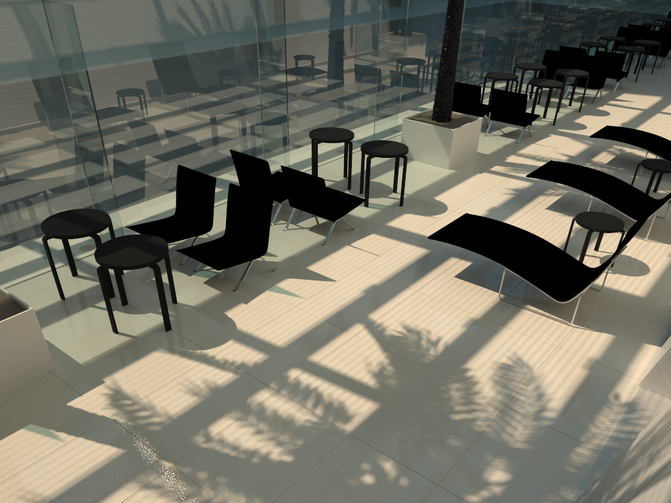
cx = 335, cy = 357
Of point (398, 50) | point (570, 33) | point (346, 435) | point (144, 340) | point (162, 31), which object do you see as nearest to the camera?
point (346, 435)

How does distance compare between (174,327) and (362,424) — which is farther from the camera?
(174,327)

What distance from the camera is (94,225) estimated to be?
588 centimetres

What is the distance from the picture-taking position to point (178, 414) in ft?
15.7

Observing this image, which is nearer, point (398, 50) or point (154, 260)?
point (154, 260)

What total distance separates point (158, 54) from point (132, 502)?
528cm

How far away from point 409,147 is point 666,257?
15.3ft

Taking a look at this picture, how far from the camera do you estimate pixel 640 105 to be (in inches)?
530

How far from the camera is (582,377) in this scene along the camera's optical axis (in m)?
5.27

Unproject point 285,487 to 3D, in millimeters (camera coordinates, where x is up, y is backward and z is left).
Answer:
(-952, -4186, 367)

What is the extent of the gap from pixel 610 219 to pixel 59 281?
20.8 feet

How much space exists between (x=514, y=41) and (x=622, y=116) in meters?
3.07

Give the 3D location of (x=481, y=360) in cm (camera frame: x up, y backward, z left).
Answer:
(-3, -545, -140)

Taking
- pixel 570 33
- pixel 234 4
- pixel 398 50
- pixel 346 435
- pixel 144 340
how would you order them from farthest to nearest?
pixel 570 33, pixel 398 50, pixel 234 4, pixel 144 340, pixel 346 435

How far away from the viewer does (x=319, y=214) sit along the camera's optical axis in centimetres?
728

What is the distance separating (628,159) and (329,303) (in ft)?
24.1

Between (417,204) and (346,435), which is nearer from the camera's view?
(346,435)

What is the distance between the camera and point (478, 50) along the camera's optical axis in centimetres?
1142

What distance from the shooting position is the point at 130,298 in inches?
245

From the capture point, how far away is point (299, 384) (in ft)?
16.8

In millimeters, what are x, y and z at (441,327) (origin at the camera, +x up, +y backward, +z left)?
(308, -5879, -1096)

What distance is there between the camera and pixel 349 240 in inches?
294

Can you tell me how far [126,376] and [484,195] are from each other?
6134mm
